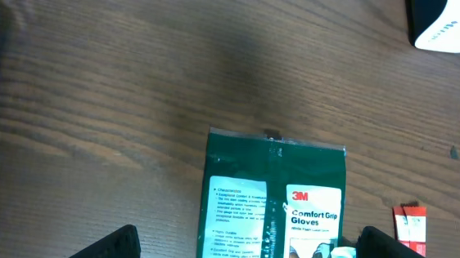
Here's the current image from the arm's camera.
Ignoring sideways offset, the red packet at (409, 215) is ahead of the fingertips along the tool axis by 145 mm.
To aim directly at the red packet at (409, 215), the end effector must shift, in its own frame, down.
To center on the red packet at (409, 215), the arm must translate right.
